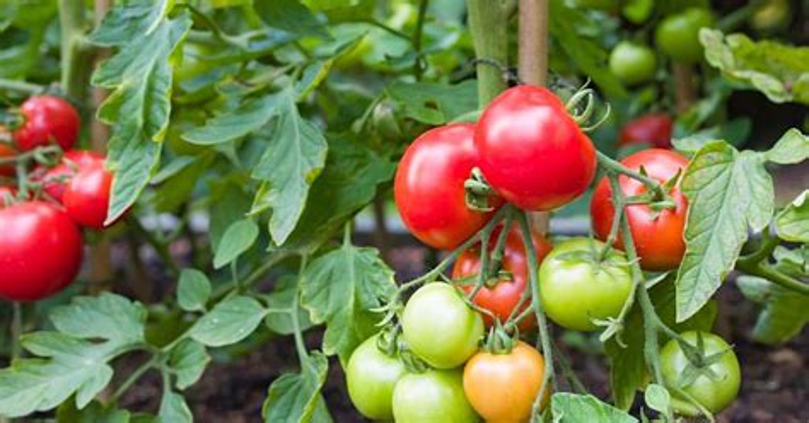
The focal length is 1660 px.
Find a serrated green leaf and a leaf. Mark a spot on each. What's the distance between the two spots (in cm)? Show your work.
Serrated green leaf: pixel (137, 92), depth ≈ 95.1 cm
Leaf: pixel (719, 219), depth ≈ 81.4 cm
Offset across the image ≈ 31.5 cm
Depth offset = 95.1 - 81.4 = 13.7 cm
Distance = sqrt(offset across the image^2 + depth offset^2) = sqrt(31.5^2 + 13.7^2) = 34.4 cm
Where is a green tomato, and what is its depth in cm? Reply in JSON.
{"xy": [582, 283], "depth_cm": 80.7}
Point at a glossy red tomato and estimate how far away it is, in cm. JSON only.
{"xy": [439, 186], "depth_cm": 84.1}
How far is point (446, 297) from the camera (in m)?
0.81
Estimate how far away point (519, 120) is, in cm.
80.1
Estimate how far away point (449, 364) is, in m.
0.81
